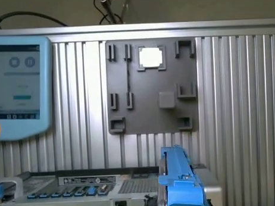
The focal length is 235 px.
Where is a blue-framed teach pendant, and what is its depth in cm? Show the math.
Location: (4, 86)
Opposite edges: (9, 36), (9, 140)
Size in pixels = 140 − 36 = 104 px
True size ≈ 22.6 cm
Depth = focal length × true size / size in pixels = 235 × 22.6 / 104 = 51.1 cm
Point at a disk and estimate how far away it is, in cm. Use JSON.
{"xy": [183, 205], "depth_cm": 10.0}
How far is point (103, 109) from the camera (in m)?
0.548
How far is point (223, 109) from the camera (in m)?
0.552
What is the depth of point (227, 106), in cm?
55.0
